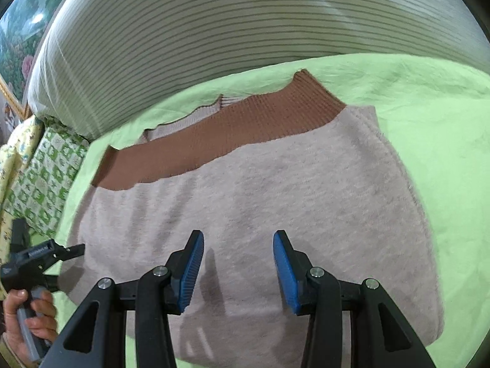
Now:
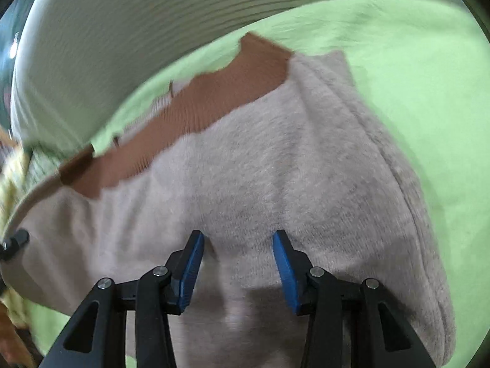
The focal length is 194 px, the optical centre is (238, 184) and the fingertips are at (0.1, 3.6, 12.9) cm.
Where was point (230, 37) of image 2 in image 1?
[281, 67]
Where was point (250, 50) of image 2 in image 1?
[303, 86]
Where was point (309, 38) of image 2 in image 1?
[349, 86]
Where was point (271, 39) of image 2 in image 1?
[319, 80]
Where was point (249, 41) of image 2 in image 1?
[302, 77]
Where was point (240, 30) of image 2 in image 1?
[291, 64]
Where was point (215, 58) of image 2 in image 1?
[265, 83]
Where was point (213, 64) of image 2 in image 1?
[262, 88]
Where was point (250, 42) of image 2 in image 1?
[303, 79]
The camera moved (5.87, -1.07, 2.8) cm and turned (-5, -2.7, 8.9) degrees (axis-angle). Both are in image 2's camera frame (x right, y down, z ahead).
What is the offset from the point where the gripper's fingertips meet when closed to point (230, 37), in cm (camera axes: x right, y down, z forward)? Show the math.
In image 1: (281, 67)
Lens distortion: too large to triangulate
Depth: about 20.9 cm
Right of the camera: about -1.1 cm
Down from the camera: about -20.2 cm
Offset = (right, down, depth) - fingertips = (-1.1, -20.2, 20.9) - (0.1, 3.6, 12.9) = (-1.2, -23.8, 8.0) cm
Between the fingers? no
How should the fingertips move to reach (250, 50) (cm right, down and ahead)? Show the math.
In image 1: (303, 86)
Lens distortion: too large to triangulate
Depth: about 18.4 cm
Right of the camera: about 1.4 cm
Down from the camera: about -15.4 cm
Offset = (right, down, depth) - fingertips = (1.4, -15.4, 18.4) - (0.1, 3.6, 12.9) = (1.3, -19.0, 5.5) cm
Between the fingers? no
